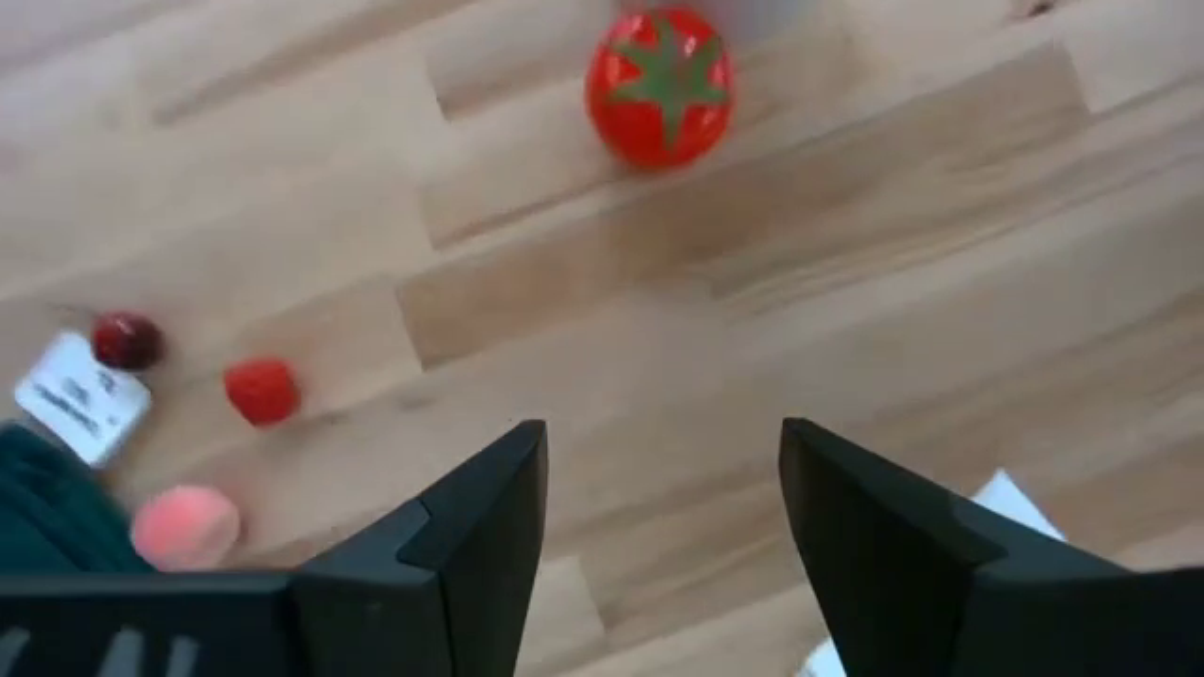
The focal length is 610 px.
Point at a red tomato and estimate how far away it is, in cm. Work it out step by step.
Position in the image: (657, 85)
Edge pixels: (588, 101), (731, 77)
Apparent span = √((731 - 588)² + (101 - 77)²) = 145 px
True span ≈ 4.8 cm
Distance = focal length · true span / apparent span = 610 · 4.8 / 145 = 20.2 cm
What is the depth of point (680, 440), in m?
0.244
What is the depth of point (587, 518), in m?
0.244
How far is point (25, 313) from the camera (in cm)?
25.0
